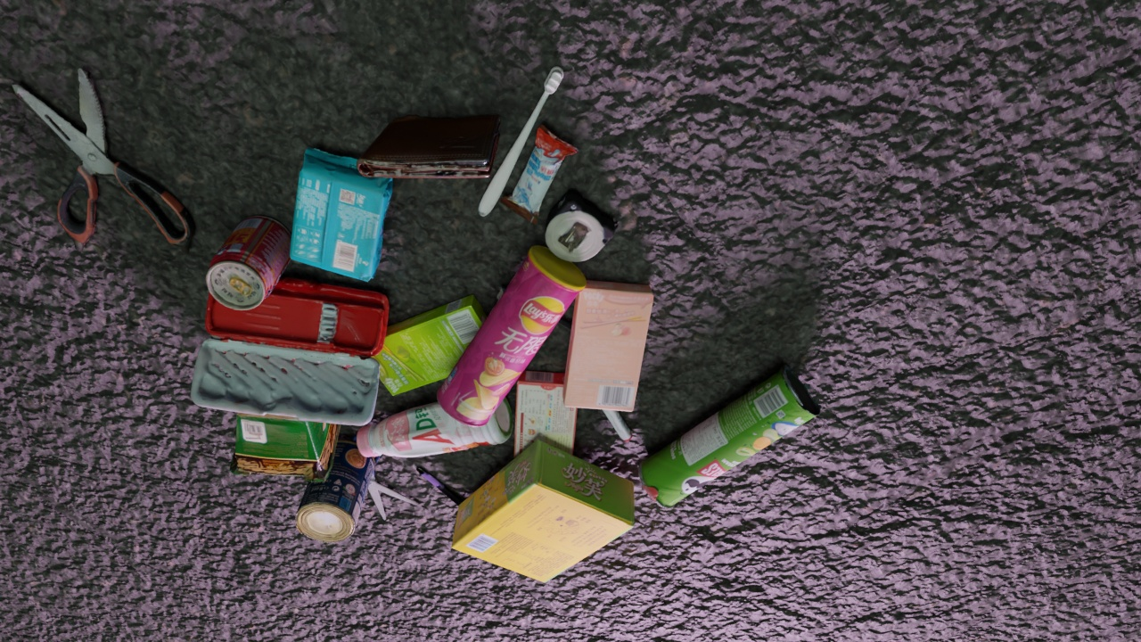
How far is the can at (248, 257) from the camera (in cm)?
87.0
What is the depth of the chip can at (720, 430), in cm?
101.4
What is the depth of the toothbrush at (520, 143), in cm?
82.2
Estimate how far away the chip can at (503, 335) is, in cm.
90.7
